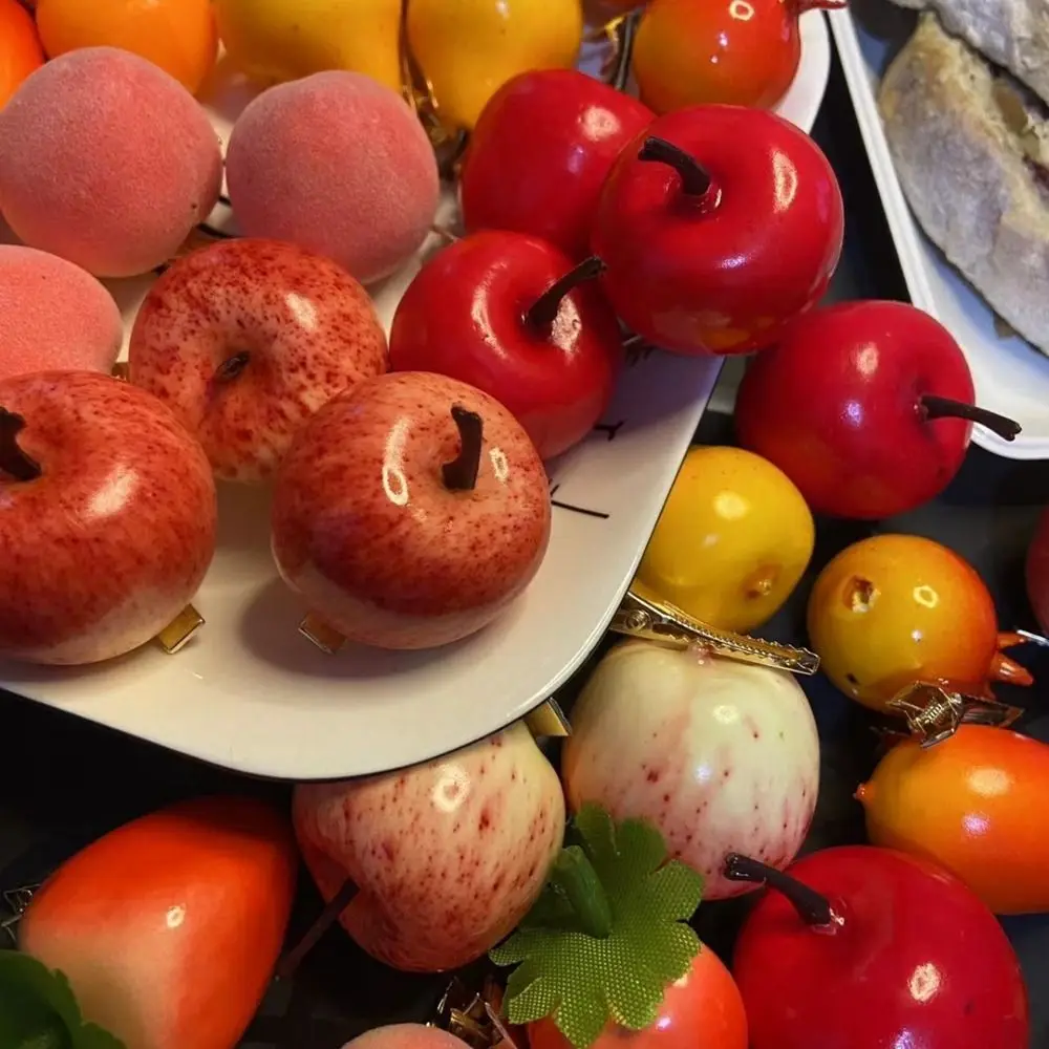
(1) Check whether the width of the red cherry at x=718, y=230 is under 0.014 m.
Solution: No
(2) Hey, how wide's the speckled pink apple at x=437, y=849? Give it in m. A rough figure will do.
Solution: 0.03 m or so.
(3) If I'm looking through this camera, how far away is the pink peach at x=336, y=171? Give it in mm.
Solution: That's 233 mm.
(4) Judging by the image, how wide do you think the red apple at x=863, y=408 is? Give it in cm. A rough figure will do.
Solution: About 3 cm, judging by the image.
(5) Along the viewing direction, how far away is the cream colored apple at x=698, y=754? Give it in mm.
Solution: Roughly 231 mm from the viewpoint.
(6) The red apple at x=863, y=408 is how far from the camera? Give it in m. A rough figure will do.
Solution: It's about 0.25 m away.
